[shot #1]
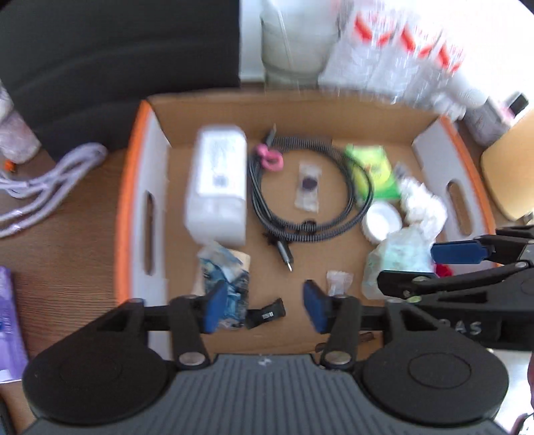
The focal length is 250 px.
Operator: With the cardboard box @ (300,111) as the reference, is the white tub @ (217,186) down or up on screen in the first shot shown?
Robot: down
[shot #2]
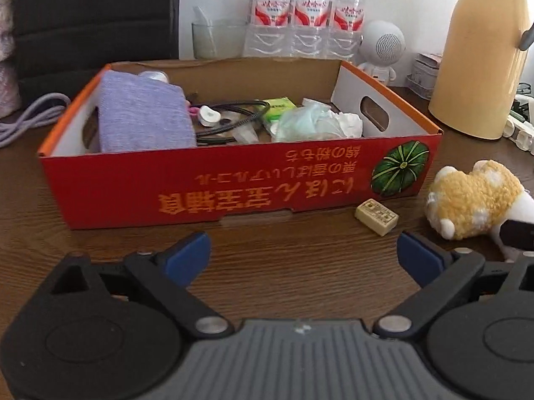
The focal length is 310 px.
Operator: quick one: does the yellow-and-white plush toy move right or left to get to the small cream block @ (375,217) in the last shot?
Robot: left
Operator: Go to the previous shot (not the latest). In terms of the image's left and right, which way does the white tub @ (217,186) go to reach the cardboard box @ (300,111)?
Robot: right
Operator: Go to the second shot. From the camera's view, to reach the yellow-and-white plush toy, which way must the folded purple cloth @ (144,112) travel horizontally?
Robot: right
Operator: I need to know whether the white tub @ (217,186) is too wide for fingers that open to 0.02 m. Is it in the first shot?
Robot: yes
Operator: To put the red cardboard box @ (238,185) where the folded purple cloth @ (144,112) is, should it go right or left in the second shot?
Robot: left
